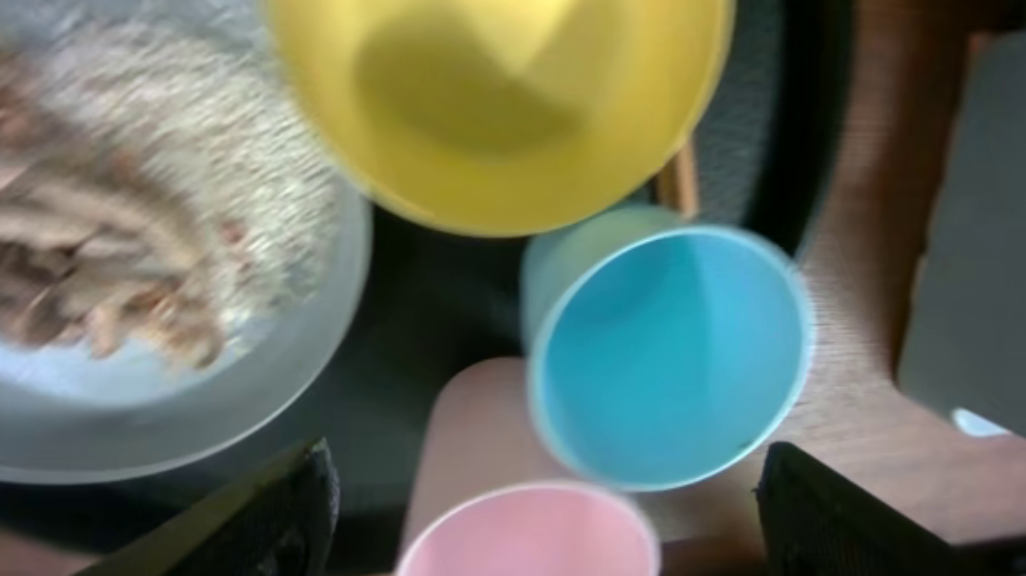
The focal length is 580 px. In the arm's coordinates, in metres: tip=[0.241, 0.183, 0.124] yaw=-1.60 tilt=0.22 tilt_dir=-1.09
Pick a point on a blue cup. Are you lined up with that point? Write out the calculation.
Blue cup: pixel (669, 319)
Spot straight below the gripper: (477, 240)
Offset right in the picture ≈ 0.069 m
Offset up in the picture ≈ -0.026 m
Picture right, in the arm's axes = (cos(yaw), sin(yaw)) = (cos(-1.60), sin(-1.60)) = (-0.029, -1.000)
Picture up, in the arm's axes = (-sin(yaw), cos(yaw)) = (1.000, -0.029)
Move = offset right · picture right + offset up · picture up = 0.069 · (-0.029, -1.000) + (-0.026) · (1.000, -0.029) = (-0.028, -0.068) m
Target = tip + move = (0.241, 0.183) + (-0.028, -0.068) = (0.213, 0.115) m
Distance to move = √((-0.028)² + (-0.068)²) = 0.074 m
Lined up (within 0.02 m)? 0.074 ≥ 0.02, so no
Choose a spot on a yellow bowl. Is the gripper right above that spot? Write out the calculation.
Yellow bowl: pixel (503, 61)
Spot straight below the gripper: (477, 240)
Offset right in the picture ≈ 0.011 m
Offset up in the picture ≈ 0.064 m
Picture right, in the arm's axes = (cos(yaw), sin(yaw)) = (cos(-1.60), sin(-1.60)) = (-0.029, -1.000)
Picture up, in the arm's axes = (-sin(yaw), cos(yaw)) = (1.000, -0.029)
Move = offset right · picture right + offset up · picture up = 0.011 · (-0.029, -1.000) + 0.064 · (1.000, -0.029) = (0.064, -0.013) m
Target = tip + move = (0.241, 0.183) + (0.064, -0.013) = (0.305, 0.170) m
Distance to move = √(0.064² + (-0.013)²) = 0.065 m
Lined up (within 0.02 m)? 0.065 ≥ 0.02, so no
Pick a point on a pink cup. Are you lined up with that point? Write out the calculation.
Pink cup: pixel (510, 521)
Spot straight below the gripper: (477, 240)
Offset right in the picture ≈ 0.007 m
Offset up in the picture ≈ -0.100 m
Picture right, in the arm's axes = (cos(yaw), sin(yaw)) = (cos(-1.60), sin(-1.60)) = (-0.029, -1.000)
Picture up, in the arm's axes = (-sin(yaw), cos(yaw)) = (1.000, -0.029)
Move = offset right · picture right + offset up · picture up = 0.007 · (-0.029, -1.000) + (-0.100) · (1.000, -0.029) = (-0.100, -0.004) m
Target = tip + move = (0.241, 0.183) + (-0.100, -0.004) = (0.141, 0.179) m
Distance to move = √((-0.100)² + (-0.004)²) = 0.100 m
Lined up (within 0.02 m)? 0.100 ≥ 0.02, so no
